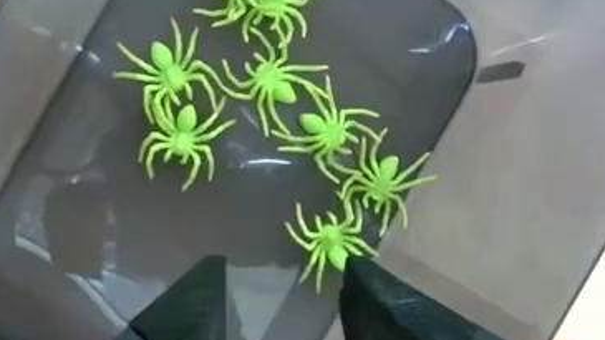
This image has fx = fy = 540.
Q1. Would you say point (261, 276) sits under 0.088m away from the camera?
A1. No

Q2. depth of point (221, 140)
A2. 0.171m

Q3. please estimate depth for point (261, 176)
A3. 0.176m

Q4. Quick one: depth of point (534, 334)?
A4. 0.200m

